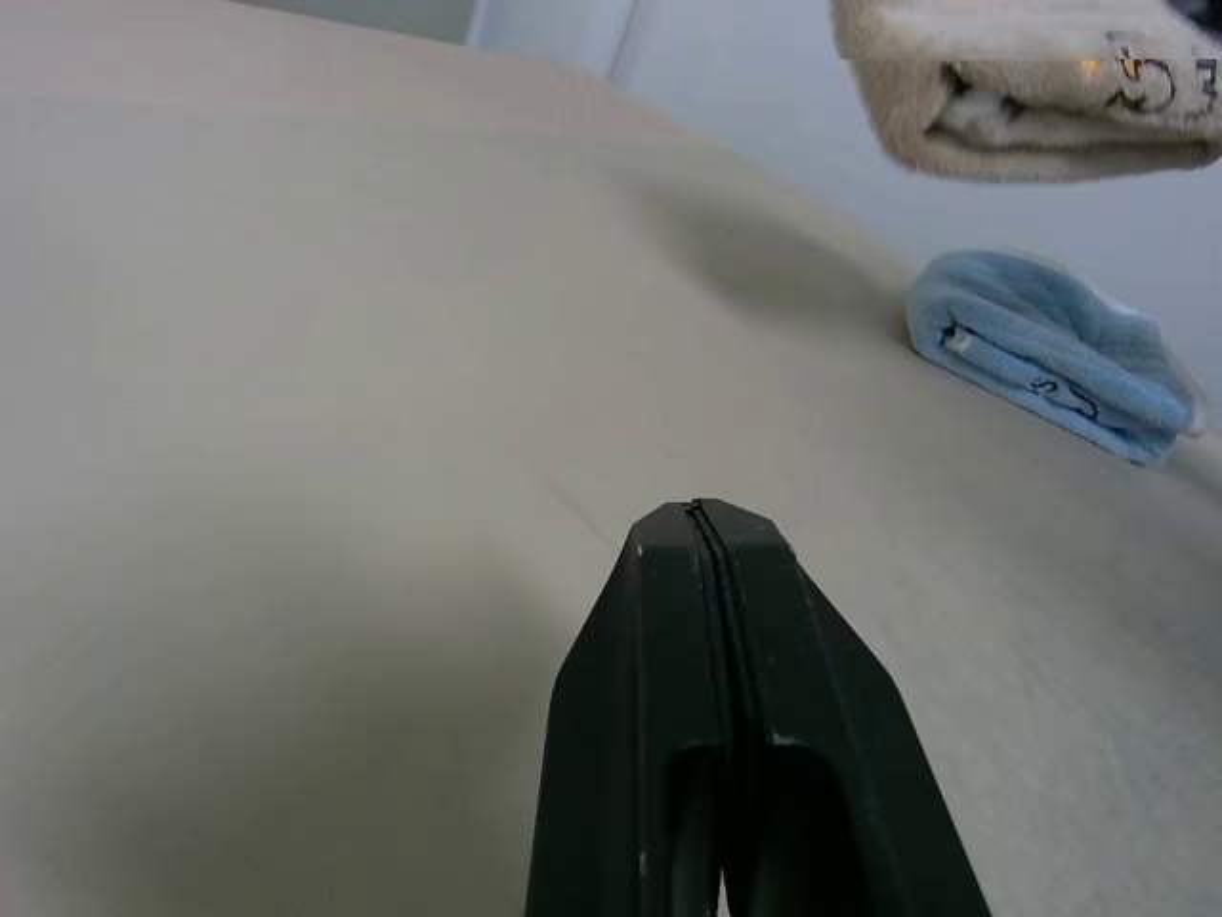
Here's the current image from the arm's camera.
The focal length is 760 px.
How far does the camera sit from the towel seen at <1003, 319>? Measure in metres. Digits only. 0.439
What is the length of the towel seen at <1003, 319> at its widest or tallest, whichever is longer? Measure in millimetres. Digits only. 179
